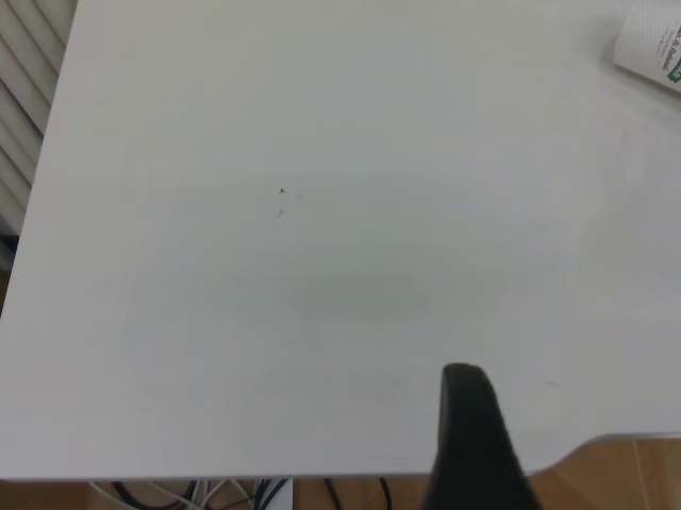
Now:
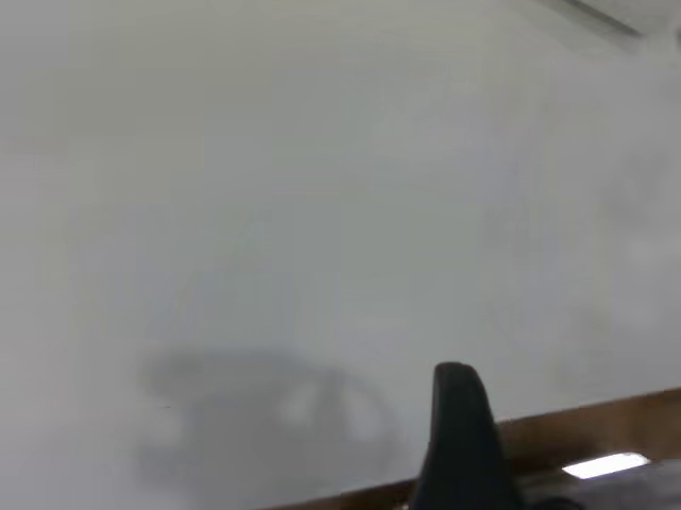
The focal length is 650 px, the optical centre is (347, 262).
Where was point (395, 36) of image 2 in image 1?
[517, 108]
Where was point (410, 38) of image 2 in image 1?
[530, 110]
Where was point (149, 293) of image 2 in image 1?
[287, 281]
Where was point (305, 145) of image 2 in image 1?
[433, 181]
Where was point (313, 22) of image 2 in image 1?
[449, 94]
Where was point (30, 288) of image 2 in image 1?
[194, 266]
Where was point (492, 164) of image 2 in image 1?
[600, 209]
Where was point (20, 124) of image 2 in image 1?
[211, 149]
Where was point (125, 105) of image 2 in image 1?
[292, 142]
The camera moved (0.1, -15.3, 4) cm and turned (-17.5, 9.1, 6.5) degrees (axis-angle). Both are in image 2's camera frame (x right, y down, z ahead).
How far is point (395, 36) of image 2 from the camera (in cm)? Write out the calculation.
Match in image 1: (517, 108)
Lens distortion: small
Corrected for the turn = (517, 108) rotated by (17.5, -9.1, -6.5) degrees = (393, -133)
Disparity in y = -133 - 36 = -169 px
Pixels from centre = -133 - 262 = -395 px
Depth = (focal length × move down - pixels from centre × move ahead) / disparity = (650 × (-15.3) - (-395) × 4) / (-169) = (-9945 - (-1580)) / (-169) = -8365 / (-169) = 49.5 cm
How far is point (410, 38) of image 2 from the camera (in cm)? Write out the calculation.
Match in image 1: (530, 110)
Lens distortion: small
Corrected for the turn = (530, 110) rotated by (17.5, -9.1, -6.5) degrees = (407, -131)
Disparity in y = -131 - 38 = -169 px
Pixels from centre = -131 - 262 = -393 px
Depth = (focal length × move down - pixels from centre × move ahead) / disparity = (650 × (-15.3) - (-393) × 4) / (-169) = (-9945 - (-1572)) / (-169) = -8373 / (-169) = 49.5 cm
